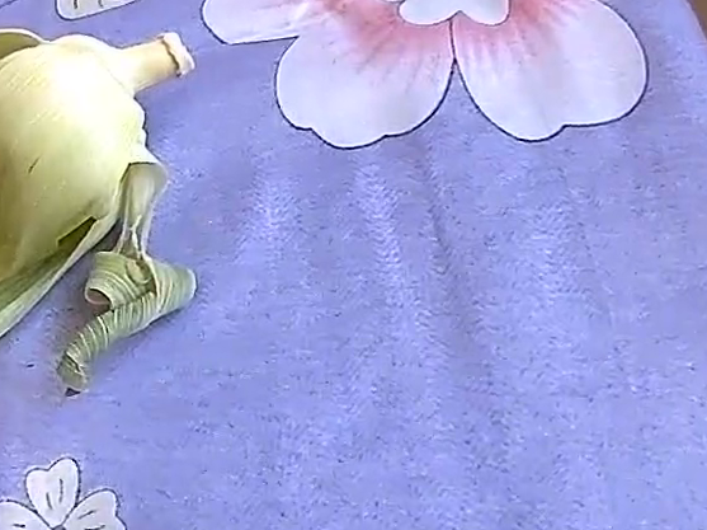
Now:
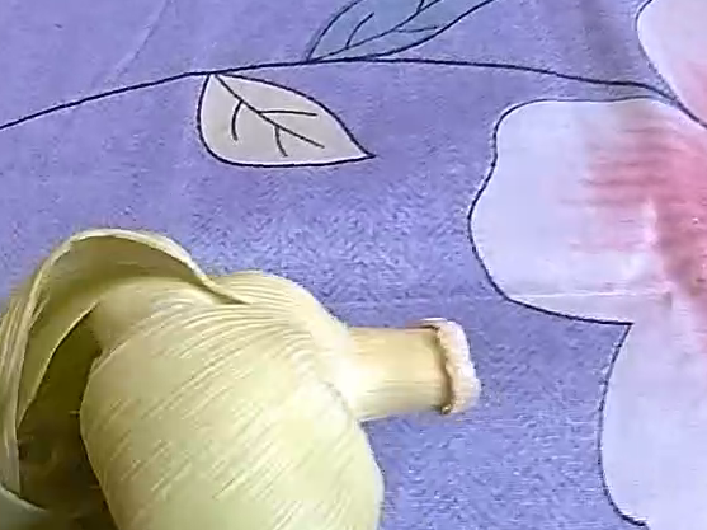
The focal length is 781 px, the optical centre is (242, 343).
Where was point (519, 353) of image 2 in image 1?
[230, 63]
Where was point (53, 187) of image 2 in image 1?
out of view
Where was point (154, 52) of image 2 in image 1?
out of view
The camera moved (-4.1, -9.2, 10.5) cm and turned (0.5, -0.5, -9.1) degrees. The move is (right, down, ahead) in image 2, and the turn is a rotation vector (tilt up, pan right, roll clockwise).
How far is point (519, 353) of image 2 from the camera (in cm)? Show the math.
Match in image 1: (230, 63)
Lens distortion: too large to triangulate
Estimated depth ≈ 14.6 cm
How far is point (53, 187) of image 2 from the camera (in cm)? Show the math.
Match in image 1: out of view, so can't triangulate
Estimated depth ≈ 19.6 cm
